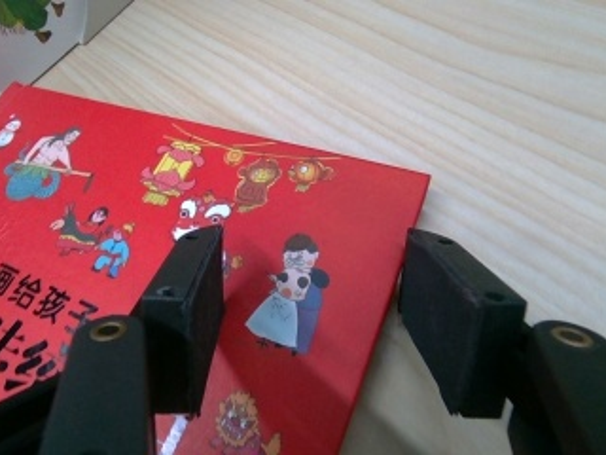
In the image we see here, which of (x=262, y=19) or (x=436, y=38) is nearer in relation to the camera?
(x=436, y=38)

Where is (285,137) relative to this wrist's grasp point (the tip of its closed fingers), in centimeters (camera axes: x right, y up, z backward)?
(-0.7, 3.8, -3.3)

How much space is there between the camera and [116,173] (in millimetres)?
125

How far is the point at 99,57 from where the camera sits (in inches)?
7.22

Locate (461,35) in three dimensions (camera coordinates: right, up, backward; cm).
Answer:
(5.8, 7.2, -15.7)

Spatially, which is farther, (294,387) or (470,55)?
(470,55)

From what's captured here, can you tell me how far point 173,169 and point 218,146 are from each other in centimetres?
1.5

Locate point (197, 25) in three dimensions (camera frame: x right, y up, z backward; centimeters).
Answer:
(-4.8, 9.2, -18.3)

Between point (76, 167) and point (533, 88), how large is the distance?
154mm

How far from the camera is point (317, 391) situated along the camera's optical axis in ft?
0.27

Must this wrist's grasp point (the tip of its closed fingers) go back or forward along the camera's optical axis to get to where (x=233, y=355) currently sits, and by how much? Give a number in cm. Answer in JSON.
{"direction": "back", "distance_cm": 2.5}

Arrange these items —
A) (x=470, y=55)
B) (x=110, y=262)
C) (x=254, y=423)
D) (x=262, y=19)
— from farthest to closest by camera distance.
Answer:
(x=262, y=19), (x=470, y=55), (x=110, y=262), (x=254, y=423)

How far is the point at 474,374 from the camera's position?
69 mm

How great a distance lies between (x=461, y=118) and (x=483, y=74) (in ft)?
0.07

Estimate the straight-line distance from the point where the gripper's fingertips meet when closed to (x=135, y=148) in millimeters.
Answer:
66

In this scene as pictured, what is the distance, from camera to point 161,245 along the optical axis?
10.3 centimetres

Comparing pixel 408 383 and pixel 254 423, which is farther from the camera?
pixel 408 383

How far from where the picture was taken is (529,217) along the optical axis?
0.396ft

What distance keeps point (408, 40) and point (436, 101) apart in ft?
0.11

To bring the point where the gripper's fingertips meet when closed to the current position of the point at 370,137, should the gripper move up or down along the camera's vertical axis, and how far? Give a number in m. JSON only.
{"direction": "up", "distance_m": 0.037}

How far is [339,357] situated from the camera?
0.280 feet

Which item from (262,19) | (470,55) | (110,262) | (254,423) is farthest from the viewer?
(262,19)

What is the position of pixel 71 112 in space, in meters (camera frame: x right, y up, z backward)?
(-0.091, 0.045, -0.154)

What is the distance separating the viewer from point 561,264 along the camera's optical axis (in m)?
0.11

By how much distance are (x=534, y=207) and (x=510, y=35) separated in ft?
0.24

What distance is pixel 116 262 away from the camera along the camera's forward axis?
104 millimetres

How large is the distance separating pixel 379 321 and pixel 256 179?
0.161ft
